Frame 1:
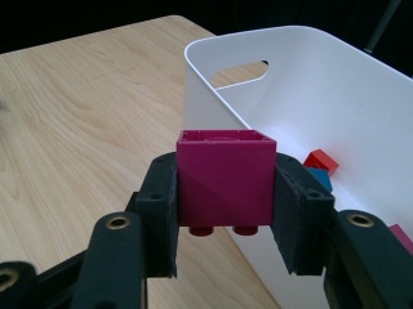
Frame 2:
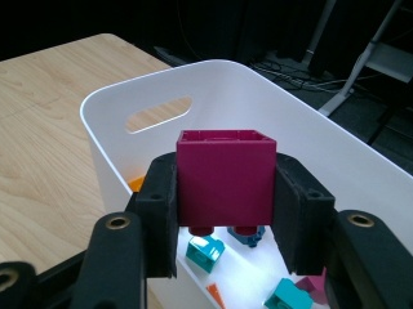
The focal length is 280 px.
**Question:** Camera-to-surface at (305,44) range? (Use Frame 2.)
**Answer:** 201.0 cm

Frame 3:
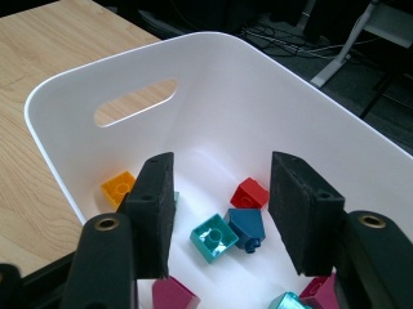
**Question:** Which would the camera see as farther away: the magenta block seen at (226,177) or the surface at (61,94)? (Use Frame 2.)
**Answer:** the surface at (61,94)

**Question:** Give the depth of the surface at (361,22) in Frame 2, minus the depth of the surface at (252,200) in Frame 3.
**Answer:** 140.9 cm

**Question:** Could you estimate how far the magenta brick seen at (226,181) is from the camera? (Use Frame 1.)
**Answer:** 9.0 cm

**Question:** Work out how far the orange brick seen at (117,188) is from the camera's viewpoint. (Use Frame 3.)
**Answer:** 26.7 cm

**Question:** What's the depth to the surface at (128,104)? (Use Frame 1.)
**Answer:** 41.7 cm

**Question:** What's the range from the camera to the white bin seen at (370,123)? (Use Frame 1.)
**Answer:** 29.4 cm

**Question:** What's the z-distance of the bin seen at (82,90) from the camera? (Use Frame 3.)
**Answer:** 19.2 cm

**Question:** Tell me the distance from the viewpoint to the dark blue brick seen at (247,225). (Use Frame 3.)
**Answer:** 25.3 cm

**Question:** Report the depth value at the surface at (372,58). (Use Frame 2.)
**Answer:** 162.5 cm

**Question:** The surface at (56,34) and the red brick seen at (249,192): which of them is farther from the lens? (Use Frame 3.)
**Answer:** the surface at (56,34)

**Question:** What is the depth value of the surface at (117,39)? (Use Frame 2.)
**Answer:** 60.4 cm

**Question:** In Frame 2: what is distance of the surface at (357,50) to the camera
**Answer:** 177.6 cm

